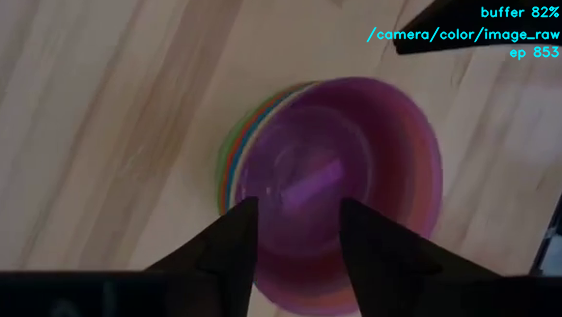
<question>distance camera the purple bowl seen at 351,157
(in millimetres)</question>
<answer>193 mm</answer>
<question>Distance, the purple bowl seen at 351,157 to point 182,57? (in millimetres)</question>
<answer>116 mm</answer>
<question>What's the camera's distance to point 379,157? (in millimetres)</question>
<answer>189 mm</answer>
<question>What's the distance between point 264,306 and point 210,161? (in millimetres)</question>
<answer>116 mm</answer>
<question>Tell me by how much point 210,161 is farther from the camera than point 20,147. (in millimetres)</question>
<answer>43 mm</answer>
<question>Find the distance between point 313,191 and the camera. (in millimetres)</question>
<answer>192 mm</answer>
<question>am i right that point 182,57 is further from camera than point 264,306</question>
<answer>no</answer>
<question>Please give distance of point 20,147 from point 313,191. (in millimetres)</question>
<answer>156 mm</answer>
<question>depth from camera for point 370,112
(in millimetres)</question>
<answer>179 mm</answer>
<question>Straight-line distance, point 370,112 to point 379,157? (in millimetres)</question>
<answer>29 mm</answer>
